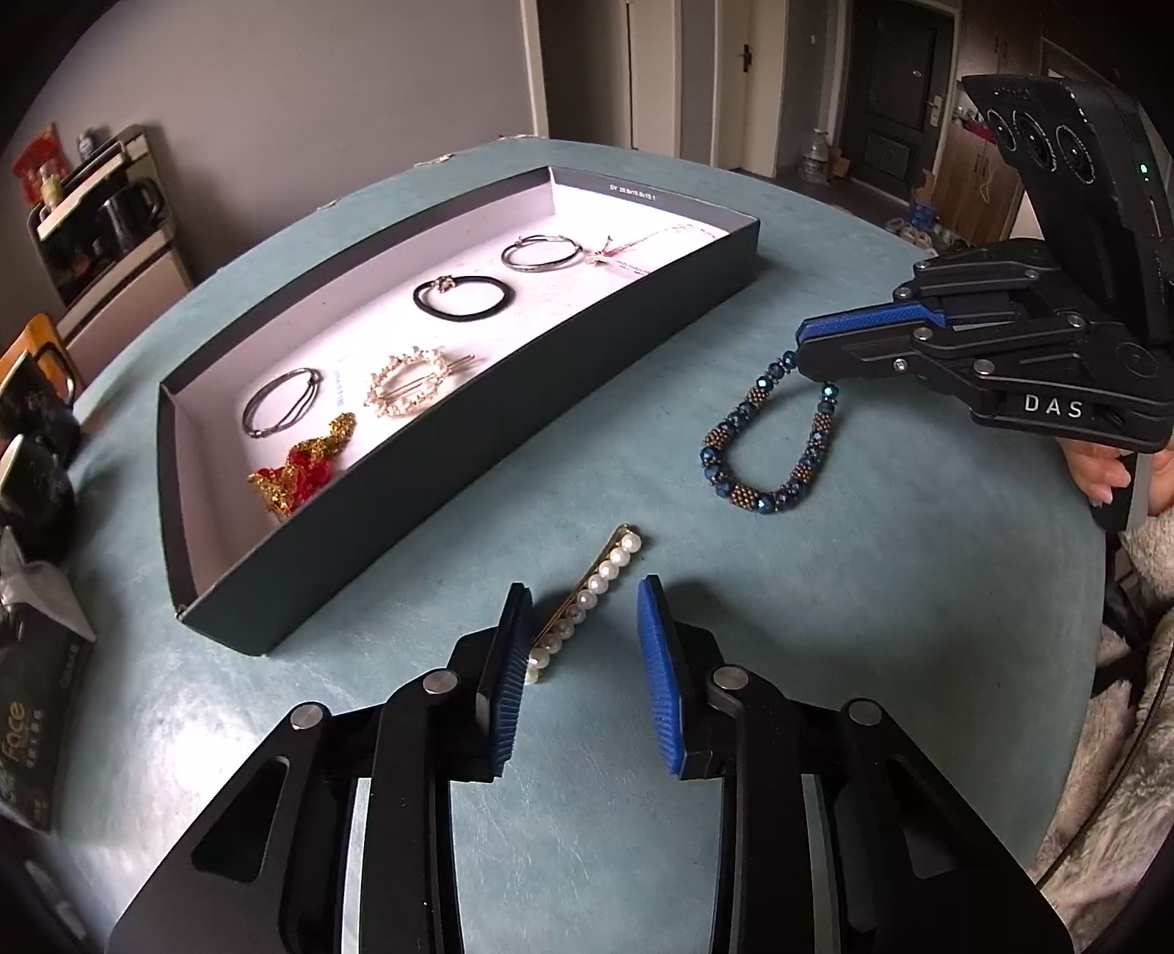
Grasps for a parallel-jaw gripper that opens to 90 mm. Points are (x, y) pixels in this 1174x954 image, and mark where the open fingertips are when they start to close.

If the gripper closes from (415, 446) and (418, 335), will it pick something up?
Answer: Yes

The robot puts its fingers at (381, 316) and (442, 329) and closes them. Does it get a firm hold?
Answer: No

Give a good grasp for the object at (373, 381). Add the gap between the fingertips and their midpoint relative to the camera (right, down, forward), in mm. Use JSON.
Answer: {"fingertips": [[351, 382], [481, 391]], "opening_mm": 72, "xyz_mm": [-78, -45, 186]}

